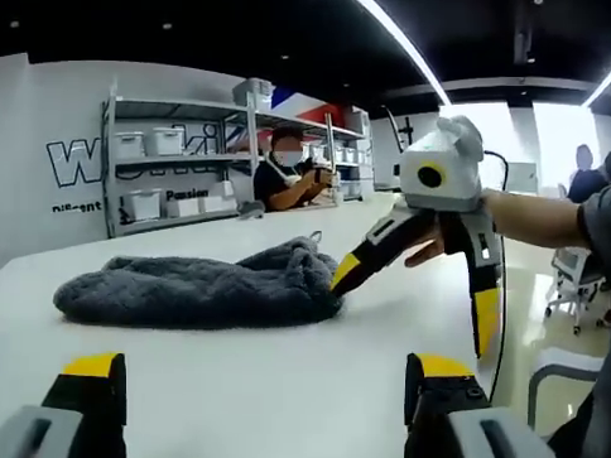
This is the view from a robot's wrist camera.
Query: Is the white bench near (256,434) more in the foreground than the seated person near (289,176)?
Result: Yes.
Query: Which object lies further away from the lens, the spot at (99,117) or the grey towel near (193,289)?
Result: The spot at (99,117).
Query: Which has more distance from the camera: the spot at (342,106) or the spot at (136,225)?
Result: The spot at (342,106).
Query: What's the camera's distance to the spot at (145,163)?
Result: 7.2ft.
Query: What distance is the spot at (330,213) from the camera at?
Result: 4.3ft.
